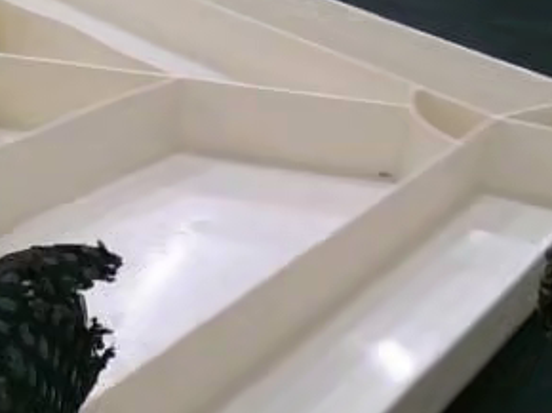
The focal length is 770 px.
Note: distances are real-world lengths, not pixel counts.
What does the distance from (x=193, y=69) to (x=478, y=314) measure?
7.62 inches

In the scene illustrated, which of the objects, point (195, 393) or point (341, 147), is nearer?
point (195, 393)

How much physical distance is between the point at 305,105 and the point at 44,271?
0.188 metres

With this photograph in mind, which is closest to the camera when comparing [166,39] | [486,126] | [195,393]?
[195,393]

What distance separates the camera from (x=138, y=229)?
0.239m

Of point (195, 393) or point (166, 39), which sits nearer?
point (195, 393)

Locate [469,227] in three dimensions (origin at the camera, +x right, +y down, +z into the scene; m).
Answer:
(0.062, 0.007, 0.249)

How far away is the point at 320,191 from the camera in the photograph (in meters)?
0.262

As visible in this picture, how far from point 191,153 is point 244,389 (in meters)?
0.109

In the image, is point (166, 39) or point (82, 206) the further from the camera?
point (166, 39)

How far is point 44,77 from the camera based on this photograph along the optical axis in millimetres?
276

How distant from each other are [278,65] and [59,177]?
0.113 meters

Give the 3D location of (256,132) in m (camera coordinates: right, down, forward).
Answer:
(-0.007, -0.026, 0.272)

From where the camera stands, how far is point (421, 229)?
9.38 inches

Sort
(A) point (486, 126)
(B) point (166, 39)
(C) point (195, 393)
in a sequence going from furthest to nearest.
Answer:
(B) point (166, 39) → (A) point (486, 126) → (C) point (195, 393)

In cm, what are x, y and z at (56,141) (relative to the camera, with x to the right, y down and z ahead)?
(-6.8, -2.0, 23.6)

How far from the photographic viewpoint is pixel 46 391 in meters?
0.077

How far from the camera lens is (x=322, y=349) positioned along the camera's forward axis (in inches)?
8.07

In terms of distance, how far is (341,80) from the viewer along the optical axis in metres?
0.300

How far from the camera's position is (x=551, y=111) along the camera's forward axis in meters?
0.274

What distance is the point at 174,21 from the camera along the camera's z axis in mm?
352

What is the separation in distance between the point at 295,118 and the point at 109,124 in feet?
0.210
